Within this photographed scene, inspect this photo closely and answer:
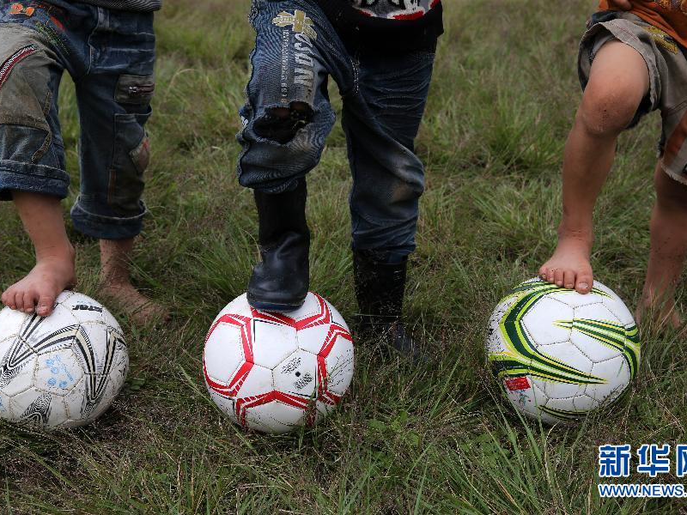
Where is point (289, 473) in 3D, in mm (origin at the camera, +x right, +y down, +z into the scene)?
(-147, 593, 1990)

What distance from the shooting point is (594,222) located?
343 cm

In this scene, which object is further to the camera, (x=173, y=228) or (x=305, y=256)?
(x=173, y=228)

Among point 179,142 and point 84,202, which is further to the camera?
point 179,142

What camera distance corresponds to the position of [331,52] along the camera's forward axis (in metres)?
2.01

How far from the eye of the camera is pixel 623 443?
204cm

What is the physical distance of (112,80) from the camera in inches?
99.7

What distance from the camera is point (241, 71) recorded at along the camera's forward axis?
195 inches

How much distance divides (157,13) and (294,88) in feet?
16.4

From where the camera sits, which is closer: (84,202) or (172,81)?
(84,202)

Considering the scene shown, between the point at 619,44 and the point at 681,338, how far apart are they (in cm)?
105

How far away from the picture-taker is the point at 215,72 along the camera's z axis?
16.1ft

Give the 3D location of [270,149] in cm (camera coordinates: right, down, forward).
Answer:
(-19, -28, 189)

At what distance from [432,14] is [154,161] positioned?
7.04ft

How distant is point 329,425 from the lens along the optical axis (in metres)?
2.19

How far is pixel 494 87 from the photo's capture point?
466cm

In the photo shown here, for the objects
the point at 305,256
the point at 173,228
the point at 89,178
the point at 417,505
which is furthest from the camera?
the point at 173,228

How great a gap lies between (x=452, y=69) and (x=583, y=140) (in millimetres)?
2788

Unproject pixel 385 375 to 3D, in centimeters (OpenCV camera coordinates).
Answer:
(13, 38, 231)

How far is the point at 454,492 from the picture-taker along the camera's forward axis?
1.94m

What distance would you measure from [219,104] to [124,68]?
1954 millimetres

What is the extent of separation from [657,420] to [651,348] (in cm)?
38

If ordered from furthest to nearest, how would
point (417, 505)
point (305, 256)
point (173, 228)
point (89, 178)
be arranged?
point (173, 228)
point (89, 178)
point (305, 256)
point (417, 505)
